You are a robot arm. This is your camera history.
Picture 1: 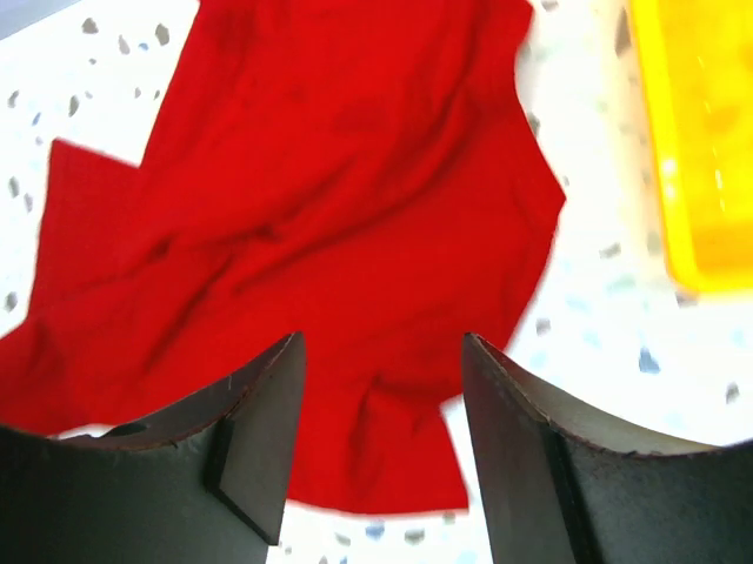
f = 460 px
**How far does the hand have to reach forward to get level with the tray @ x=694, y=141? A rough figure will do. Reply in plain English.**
16 centimetres forward.

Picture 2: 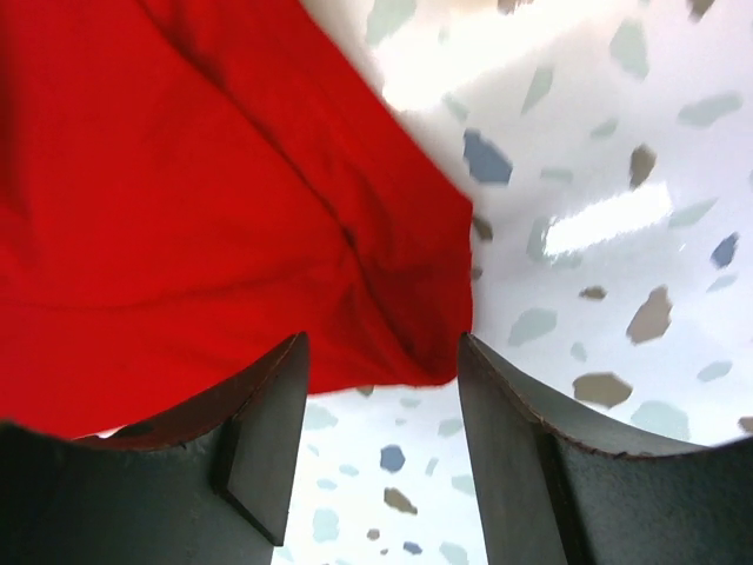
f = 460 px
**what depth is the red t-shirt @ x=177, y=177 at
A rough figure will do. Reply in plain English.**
About 18 centimetres from the camera.

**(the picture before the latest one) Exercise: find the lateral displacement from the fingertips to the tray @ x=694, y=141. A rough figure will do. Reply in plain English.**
My estimate is 19 centimetres to the right.

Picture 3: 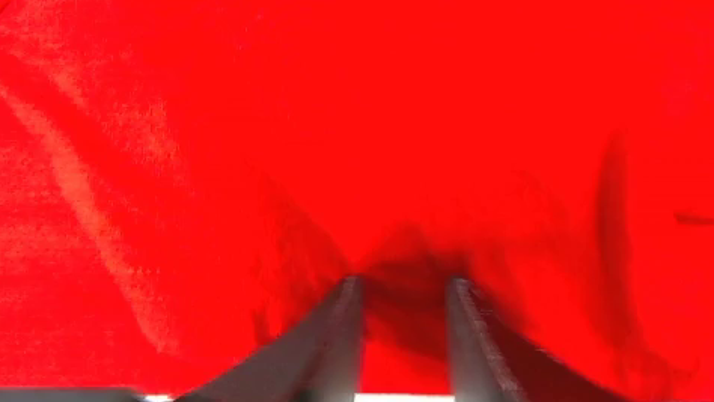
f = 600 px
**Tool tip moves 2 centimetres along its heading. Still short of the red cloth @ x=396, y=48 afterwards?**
yes

